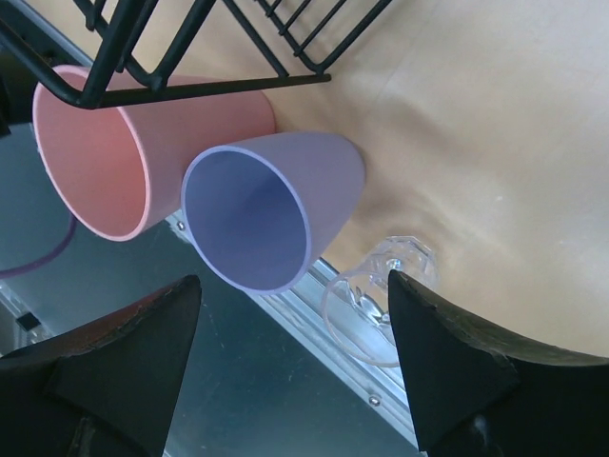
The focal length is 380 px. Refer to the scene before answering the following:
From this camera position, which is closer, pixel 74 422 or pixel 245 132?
pixel 74 422

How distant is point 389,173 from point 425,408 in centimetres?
17.0

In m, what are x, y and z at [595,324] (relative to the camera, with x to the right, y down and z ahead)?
(0.172, 0.055, 0.221)

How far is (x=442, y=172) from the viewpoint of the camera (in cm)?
23.0

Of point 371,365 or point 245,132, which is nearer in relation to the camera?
point 245,132

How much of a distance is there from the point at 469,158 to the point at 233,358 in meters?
0.327

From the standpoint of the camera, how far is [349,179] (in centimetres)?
21.5

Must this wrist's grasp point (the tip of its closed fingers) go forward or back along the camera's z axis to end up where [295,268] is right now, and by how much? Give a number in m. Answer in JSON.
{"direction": "forward", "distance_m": 0.044}

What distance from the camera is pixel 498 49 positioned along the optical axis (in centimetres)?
19.0

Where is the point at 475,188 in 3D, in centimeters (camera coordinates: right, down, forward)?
(10.1, -2.5, 22.4)

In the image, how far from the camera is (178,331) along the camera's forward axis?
0.396 ft

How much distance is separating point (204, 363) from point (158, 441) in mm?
376

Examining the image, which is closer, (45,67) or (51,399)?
(51,399)

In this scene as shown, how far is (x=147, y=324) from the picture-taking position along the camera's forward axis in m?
0.098

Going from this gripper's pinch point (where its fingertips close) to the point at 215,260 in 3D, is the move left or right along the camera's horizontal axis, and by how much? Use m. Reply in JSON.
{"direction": "left", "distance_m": 0.045}

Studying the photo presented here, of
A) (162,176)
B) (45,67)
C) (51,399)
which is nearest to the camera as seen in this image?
(51,399)

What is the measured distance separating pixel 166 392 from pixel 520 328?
0.227 metres

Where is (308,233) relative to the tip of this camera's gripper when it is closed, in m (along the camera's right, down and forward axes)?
(0.006, -0.018, 0.016)

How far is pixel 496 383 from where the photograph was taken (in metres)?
0.063

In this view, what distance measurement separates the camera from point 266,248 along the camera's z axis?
0.222 meters

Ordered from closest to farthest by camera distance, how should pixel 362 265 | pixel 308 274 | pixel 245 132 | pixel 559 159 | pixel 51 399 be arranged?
1. pixel 51 399
2. pixel 559 159
3. pixel 245 132
4. pixel 362 265
5. pixel 308 274

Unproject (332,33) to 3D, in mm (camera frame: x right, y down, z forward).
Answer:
(16, -118, 224)

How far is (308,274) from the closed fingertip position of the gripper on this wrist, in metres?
0.168

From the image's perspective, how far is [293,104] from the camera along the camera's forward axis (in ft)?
0.851

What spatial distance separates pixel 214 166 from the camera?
0.629 feet

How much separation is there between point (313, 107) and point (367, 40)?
0.054 m
